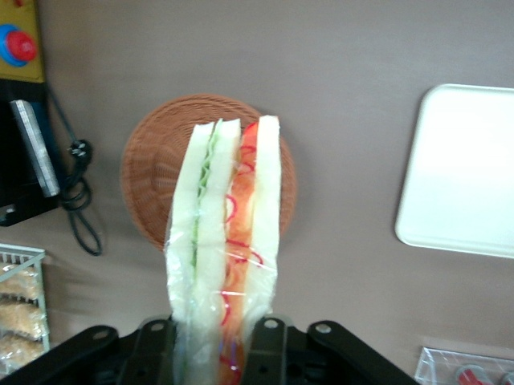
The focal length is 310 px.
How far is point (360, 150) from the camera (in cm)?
51.7
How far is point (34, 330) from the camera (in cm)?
66.2
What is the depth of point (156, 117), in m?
0.494
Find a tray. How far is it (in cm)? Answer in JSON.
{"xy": [461, 172], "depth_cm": 50.4}
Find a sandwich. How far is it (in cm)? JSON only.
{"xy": [224, 241], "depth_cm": 13.9}
